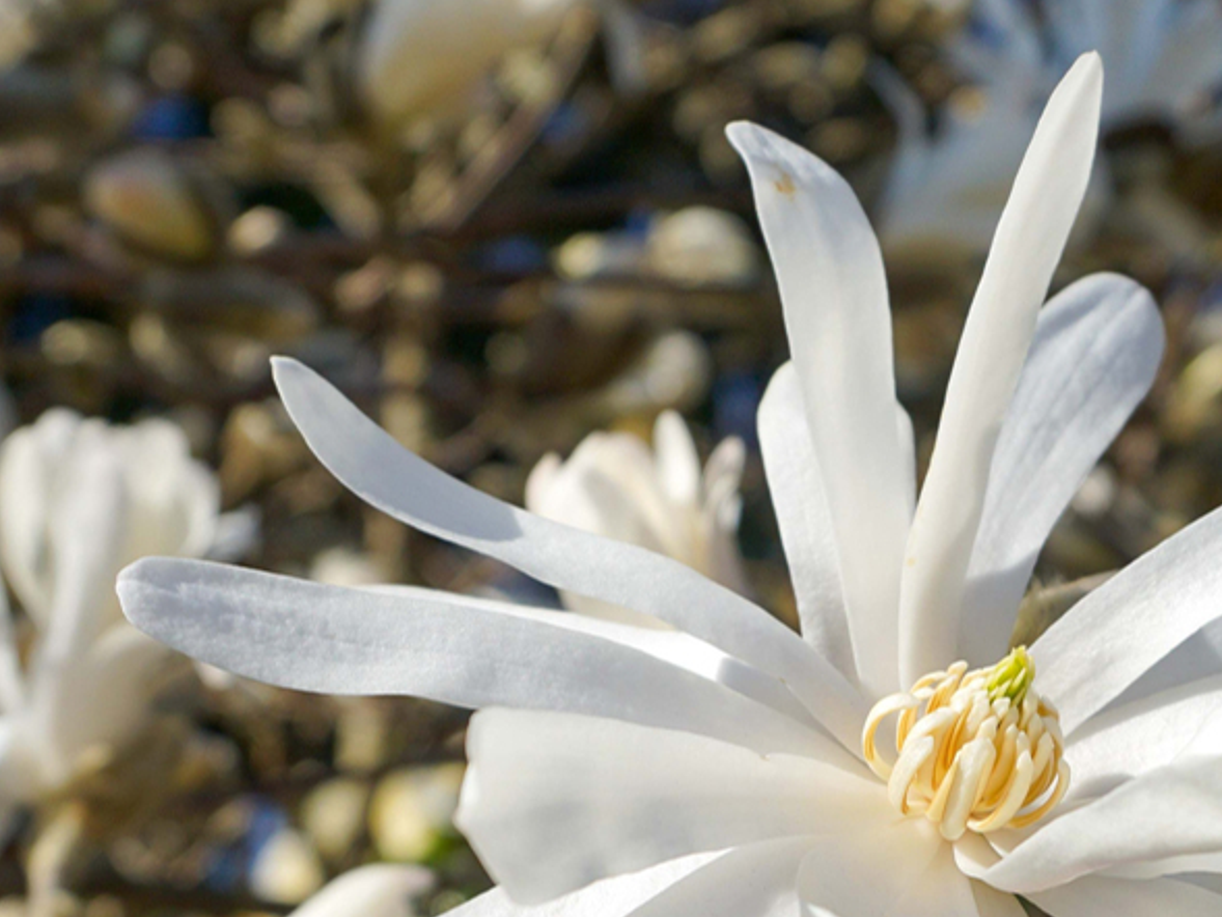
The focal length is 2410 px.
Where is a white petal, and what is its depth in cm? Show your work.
Location: (442, 650)
Edges: (119, 594), (835, 749)
Span in pixels = √((835 − 119)² + (749 − 594)²) = 733 px
True span ≈ 4.3 cm
Distance = focal length × true span ÷ span in pixels = 2410 × 4.3 ÷ 733 = 14.1 cm
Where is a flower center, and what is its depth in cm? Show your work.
Location: (971, 747)
Edges: (862, 741), (1061, 754)
Span in pixels = √((1061 − 862)² + (754 − 741)²) = 199 px
True span ≈ 1.3 cm
Distance = focal length × true span ÷ span in pixels = 2410 × 1.3 ÷ 199 = 15.7 cm
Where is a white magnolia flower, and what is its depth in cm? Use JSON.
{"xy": [1125, 25], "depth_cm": 37.3}
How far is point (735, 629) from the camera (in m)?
0.156
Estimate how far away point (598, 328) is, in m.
0.321
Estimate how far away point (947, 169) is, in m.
0.331
